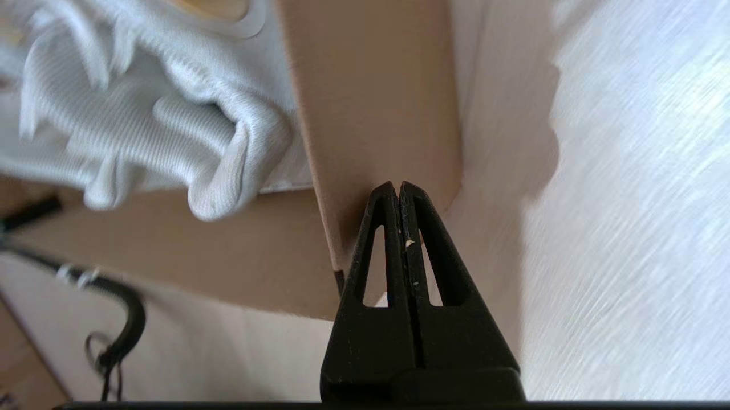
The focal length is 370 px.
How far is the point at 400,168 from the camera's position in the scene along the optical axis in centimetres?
15.9

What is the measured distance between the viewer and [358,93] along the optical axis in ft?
0.41

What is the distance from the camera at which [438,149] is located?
0.19 meters

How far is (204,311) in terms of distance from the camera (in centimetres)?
43.6

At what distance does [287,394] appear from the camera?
42.7 cm

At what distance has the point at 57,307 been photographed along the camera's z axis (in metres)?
0.67

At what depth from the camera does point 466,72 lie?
0.686 feet

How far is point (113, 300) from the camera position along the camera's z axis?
0.53 metres

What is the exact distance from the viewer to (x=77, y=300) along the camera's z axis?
1.984 ft
